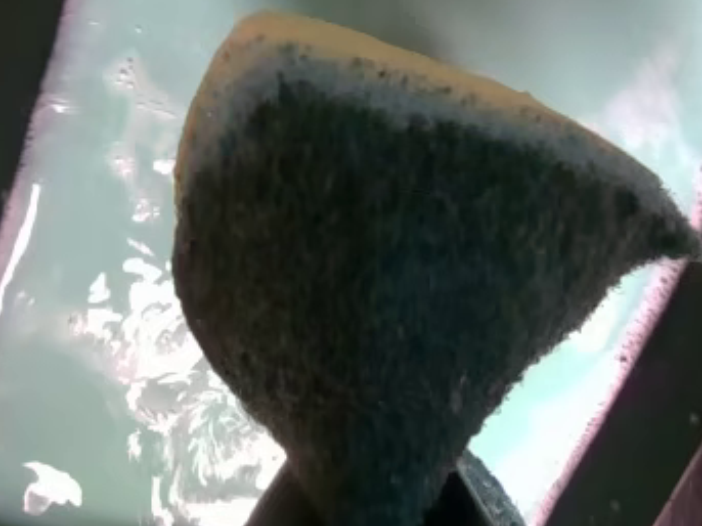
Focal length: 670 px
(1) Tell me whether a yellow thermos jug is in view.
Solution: No, there isn't one.
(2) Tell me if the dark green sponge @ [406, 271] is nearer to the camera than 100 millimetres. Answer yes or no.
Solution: Yes
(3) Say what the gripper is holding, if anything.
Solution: It is holding a sponge with a dark, rough side and a yellowish edge.
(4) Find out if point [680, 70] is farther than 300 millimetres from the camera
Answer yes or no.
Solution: No
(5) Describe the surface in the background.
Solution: It is a shiny, pale greenish surface with bright reflections and pinkish edges.
